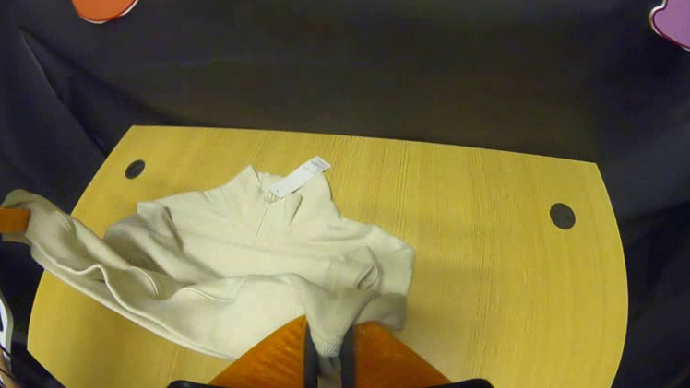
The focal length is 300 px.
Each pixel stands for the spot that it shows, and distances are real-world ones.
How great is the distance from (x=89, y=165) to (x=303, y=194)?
834 mm

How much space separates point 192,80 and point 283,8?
0.26 meters

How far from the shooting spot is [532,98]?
0.38 meters

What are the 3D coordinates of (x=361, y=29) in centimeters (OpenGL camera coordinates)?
(2.5, 25.4, -34.5)

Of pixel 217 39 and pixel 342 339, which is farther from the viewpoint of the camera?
pixel 217 39

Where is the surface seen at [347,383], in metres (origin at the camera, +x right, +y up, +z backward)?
(0.002, -0.075, -0.083)

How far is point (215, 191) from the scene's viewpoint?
1.576ft

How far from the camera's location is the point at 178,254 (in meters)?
0.39

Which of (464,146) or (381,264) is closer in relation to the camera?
(381,264)

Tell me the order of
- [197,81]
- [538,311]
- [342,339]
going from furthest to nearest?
[197,81] > [538,311] > [342,339]

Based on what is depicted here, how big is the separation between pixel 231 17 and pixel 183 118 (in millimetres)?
333

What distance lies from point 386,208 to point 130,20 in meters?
0.62

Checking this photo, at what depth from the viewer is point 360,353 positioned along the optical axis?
0.10m

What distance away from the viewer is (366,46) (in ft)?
1.21

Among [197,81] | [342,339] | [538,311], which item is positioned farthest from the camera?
[197,81]

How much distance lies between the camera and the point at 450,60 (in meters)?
0.36

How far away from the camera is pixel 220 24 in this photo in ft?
1.18

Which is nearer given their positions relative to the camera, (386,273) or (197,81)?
(386,273)

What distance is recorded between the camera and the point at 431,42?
0.34m

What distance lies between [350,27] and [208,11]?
226 mm

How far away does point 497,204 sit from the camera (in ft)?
1.47

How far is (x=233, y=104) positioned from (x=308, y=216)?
300 mm

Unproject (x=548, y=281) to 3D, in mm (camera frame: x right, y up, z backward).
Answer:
(309, -154, -353)
